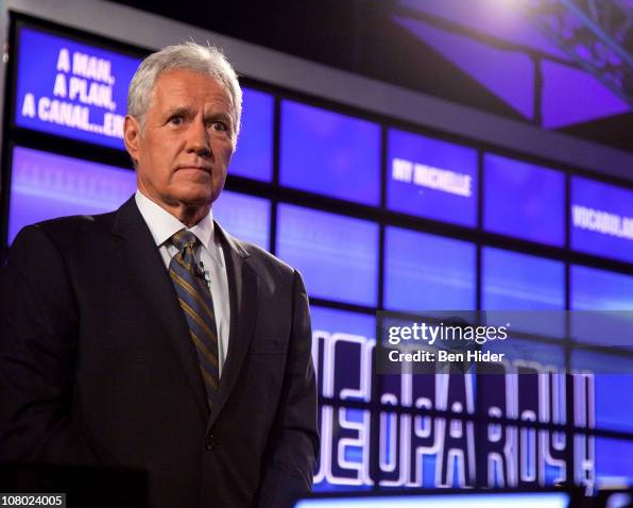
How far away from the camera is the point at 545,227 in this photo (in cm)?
723

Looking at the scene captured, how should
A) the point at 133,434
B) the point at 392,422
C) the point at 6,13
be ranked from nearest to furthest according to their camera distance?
the point at 133,434 < the point at 6,13 < the point at 392,422

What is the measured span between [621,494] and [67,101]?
15.3 feet

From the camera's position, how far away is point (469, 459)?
21.4ft

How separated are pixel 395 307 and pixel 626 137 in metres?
2.89

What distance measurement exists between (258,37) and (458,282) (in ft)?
6.36

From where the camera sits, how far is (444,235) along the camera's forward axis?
6.72 metres

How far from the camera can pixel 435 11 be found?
7.16 meters

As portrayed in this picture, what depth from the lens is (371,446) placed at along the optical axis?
613cm

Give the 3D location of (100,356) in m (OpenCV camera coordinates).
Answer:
(-0.35, 0.16, 1.73)

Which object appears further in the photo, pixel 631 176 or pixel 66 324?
pixel 631 176

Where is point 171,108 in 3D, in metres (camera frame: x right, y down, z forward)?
(-0.25, -0.25, 1.90)

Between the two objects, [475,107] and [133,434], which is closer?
[133,434]

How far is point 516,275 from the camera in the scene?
7.03m

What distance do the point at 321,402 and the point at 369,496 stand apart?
4.99 meters

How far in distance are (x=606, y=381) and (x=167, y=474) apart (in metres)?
5.89

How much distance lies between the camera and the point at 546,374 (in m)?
6.82

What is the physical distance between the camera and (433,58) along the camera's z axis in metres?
7.38

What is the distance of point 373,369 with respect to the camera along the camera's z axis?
244 inches

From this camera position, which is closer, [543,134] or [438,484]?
[438,484]

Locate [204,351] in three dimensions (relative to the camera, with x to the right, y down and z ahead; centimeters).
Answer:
(-19, 16, 179)

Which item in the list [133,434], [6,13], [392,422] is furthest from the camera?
[392,422]

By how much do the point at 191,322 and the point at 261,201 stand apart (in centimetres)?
418
